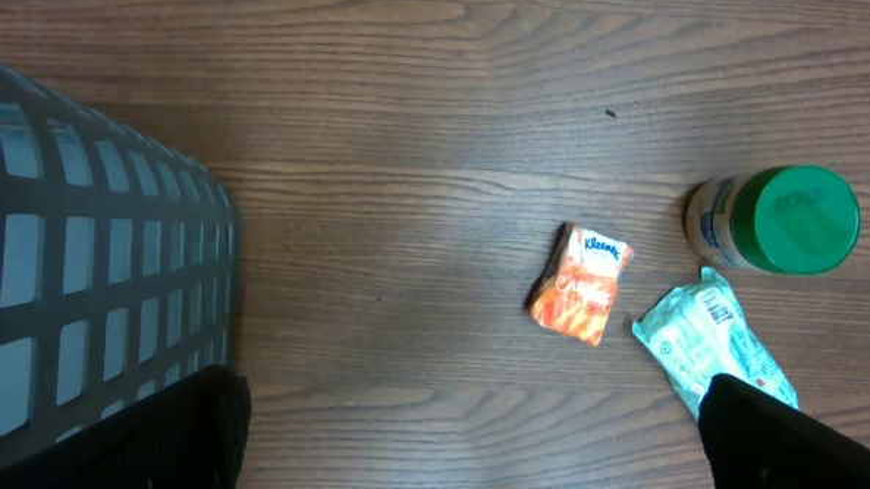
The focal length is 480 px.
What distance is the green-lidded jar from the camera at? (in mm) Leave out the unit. 276
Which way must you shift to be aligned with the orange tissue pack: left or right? right
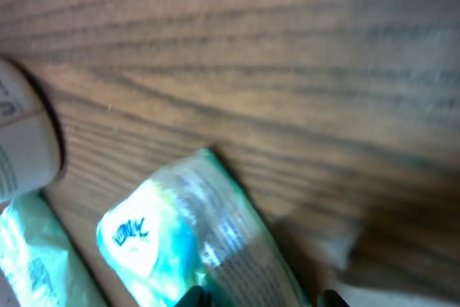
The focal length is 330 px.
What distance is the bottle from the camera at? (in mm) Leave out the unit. 136
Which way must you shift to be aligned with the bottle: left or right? left
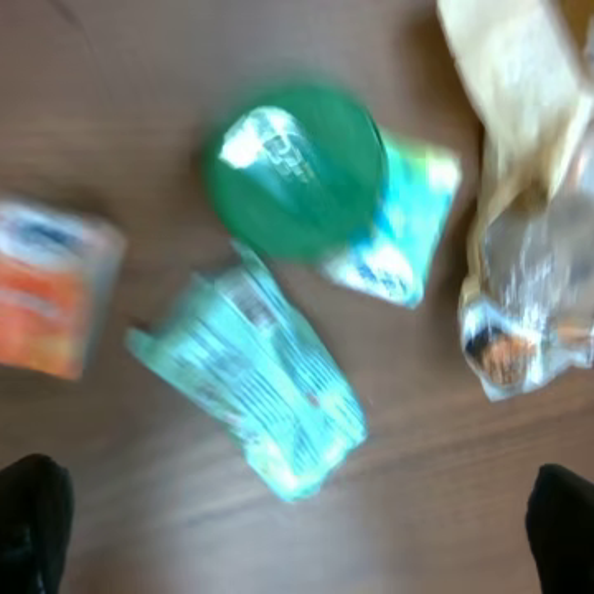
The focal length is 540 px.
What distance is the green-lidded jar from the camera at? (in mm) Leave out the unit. 189
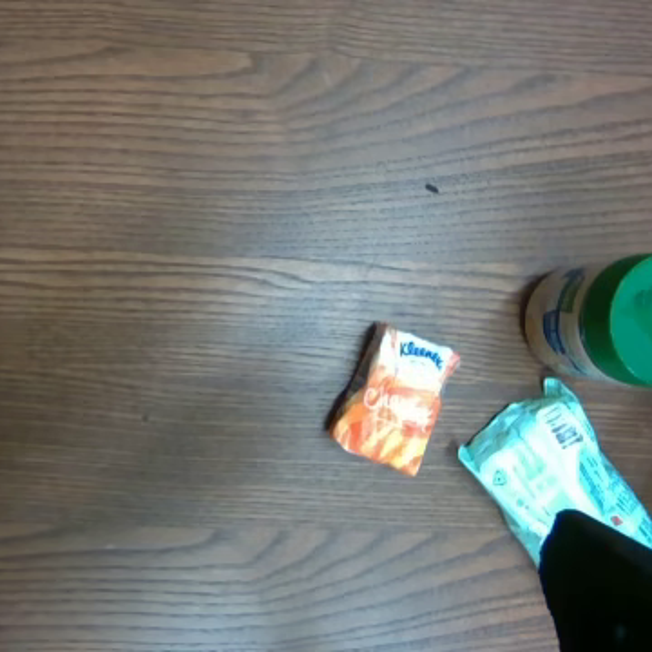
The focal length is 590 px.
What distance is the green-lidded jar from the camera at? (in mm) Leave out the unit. 276
